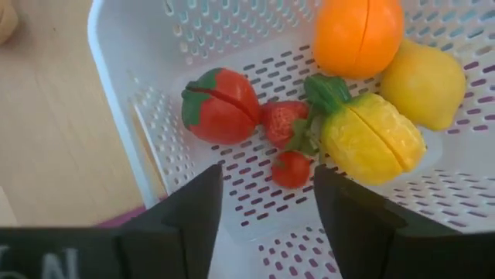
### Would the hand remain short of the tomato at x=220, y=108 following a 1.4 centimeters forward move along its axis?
Yes

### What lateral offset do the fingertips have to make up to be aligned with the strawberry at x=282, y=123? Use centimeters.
1 to the right

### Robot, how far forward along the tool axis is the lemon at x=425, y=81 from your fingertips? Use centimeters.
5

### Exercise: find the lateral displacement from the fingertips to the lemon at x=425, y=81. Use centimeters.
10 to the right

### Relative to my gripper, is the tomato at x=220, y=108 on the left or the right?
left

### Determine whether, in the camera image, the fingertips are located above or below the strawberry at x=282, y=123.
Below

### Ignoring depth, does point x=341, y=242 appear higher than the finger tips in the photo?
No

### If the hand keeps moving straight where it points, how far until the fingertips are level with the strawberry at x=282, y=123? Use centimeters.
5

